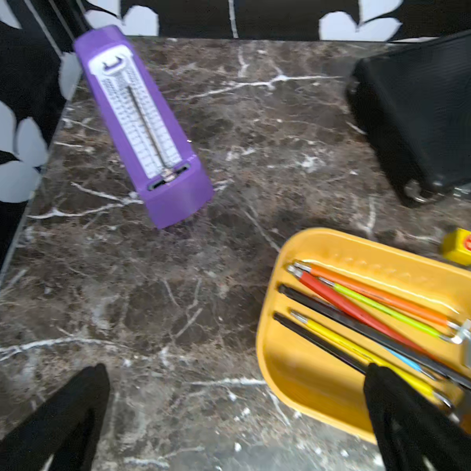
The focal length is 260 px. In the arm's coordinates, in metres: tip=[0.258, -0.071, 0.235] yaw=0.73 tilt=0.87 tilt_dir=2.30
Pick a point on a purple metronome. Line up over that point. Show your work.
Purple metronome: at (160, 159)
Where the gripper would land: (241, 358)
Error right in the picture ≈ -0.086 m
Error up in the picture ≈ 0.186 m
Picture right, in the arm's axes = (cos(yaw), sin(yaw)) = (cos(0.73), sin(0.73)) = (0.745, 0.667)
Picture up, in the arm's axes = (-sin(yaw), cos(yaw)) = (-0.667, 0.745)
Move = error right × picture right + error up × picture up = -0.086 × (0.745, 0.667) + 0.186 × (-0.667, 0.745) = (-0.188, 0.081) m
New position = tip + move = (0.258, -0.071) + (-0.188, 0.081) = (0.070, 0.010) m
Distance to move = √((-0.188)² + 0.081²) = 0.205 m
Lined up before the move (within 0.02 m)? 0.205 ≥ 0.02, so no
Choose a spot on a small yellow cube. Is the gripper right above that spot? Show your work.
Small yellow cube: at (463, 244)
Where the gripper would land: (241, 358)
Error right in the picture ≈ 0.257 m
Error up in the picture ≈ 0.112 m
Picture right, in the arm's axes = (cos(yaw), sin(yaw)) = (cos(0.73), sin(0.73)) = (0.745, 0.667)
Picture up, in the arm's axes = (-sin(yaw), cos(yaw)) = (-0.667, 0.745)
Move = error right × picture right + error up × picture up = 0.257 × (0.745, 0.667) + 0.112 × (-0.667, 0.745) = (0.117, 0.255) m
New position = tip + move = (0.258, -0.071) + (0.117, 0.255) = (0.375, 0.184) m
Distance to move = √(0.117² + 0.255²) = 0.281 m
Lined up (within 0.02 m)? 0.281 ≥ 0.02, so no
